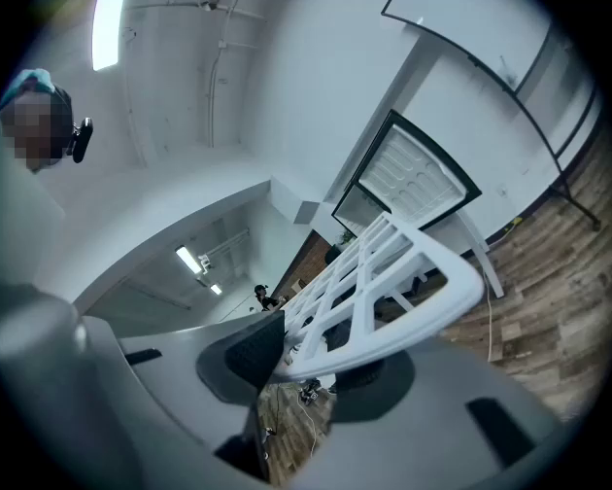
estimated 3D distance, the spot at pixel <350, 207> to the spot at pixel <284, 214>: 89.5 cm
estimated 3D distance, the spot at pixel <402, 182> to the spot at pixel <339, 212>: 55.4 cm
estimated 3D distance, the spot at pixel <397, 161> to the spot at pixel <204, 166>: 178.3 cm
